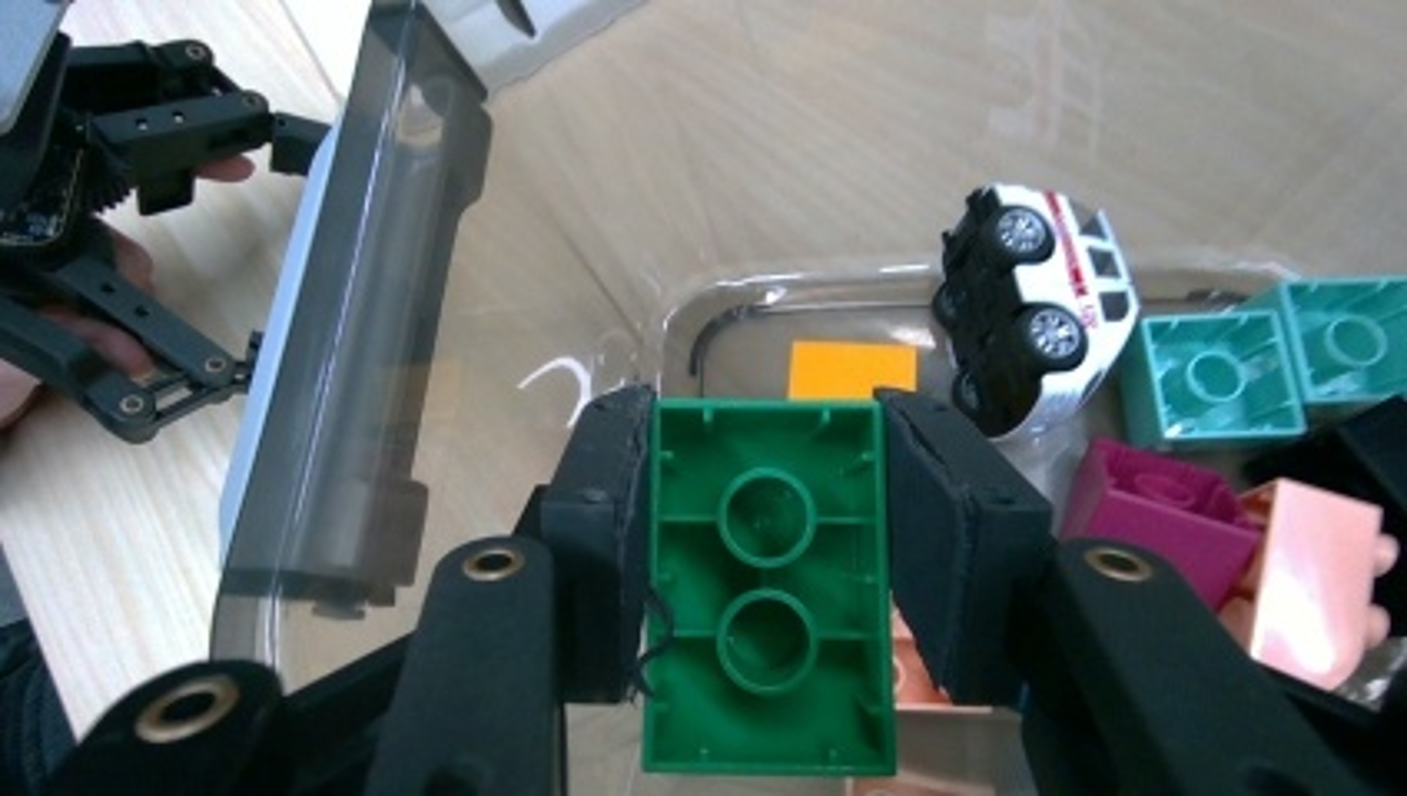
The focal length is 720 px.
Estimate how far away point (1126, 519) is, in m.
0.165
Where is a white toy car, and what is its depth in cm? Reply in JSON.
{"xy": [1027, 306], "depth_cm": 17.0}
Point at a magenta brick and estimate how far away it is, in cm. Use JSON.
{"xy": [1146, 505], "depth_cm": 16.3}
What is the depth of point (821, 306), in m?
0.228
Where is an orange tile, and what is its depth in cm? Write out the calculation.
Pixel: (851, 366)
Endpoints: (788, 369), (917, 369)
Size in pixels = 917 − 788 = 129 px
Actual size ≈ 3.2 cm
Distance = focal length × actual size ÷ size in pixels = 720 × 3.2 ÷ 129 = 17.9 cm
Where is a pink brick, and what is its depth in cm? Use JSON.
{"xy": [1312, 575], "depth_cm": 15.0}
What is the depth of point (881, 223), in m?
0.236
